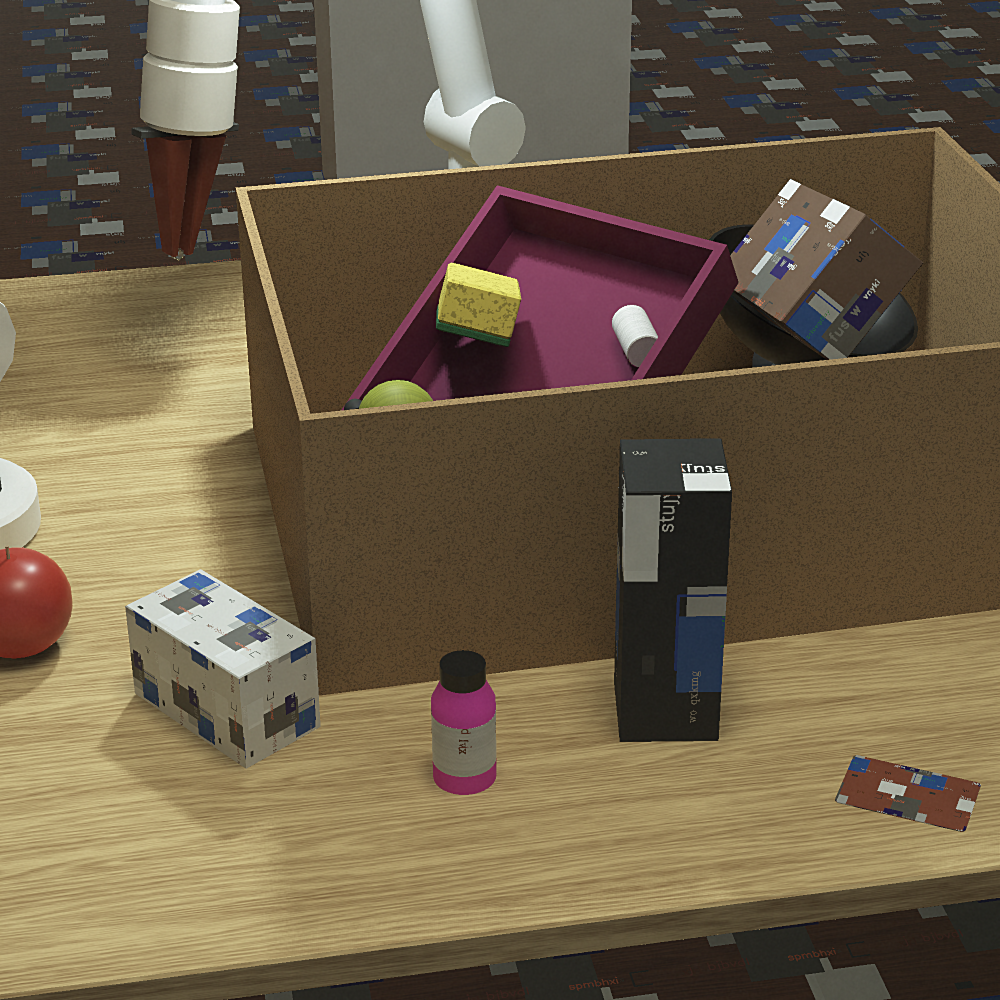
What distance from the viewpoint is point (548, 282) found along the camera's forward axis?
174.0 centimetres

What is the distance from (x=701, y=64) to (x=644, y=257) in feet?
11.027

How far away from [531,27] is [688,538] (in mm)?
2781

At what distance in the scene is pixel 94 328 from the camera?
205.2 centimetres

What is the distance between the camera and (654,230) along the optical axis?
5.520ft

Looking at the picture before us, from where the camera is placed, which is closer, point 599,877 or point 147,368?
point 599,877

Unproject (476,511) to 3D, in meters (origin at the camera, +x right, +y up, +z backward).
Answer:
(-0.016, -0.008, -1.500)

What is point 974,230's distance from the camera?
5.941 ft

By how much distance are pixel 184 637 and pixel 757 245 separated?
558 millimetres

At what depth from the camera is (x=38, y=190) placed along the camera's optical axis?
14.309 ft

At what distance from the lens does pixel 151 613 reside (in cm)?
150.5

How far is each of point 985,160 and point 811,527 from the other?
307.9 centimetres

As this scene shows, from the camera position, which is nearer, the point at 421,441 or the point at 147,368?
the point at 421,441

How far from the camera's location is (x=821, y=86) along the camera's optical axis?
483.7cm

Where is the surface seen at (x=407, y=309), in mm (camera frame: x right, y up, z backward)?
(-78, 160, -1851)

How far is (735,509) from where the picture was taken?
154.3 centimetres

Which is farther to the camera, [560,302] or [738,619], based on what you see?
[560,302]

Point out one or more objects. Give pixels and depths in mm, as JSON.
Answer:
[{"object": "box", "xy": [820, 270], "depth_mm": 1584}, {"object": "cylinder", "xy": [634, 333], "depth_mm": 1636}]
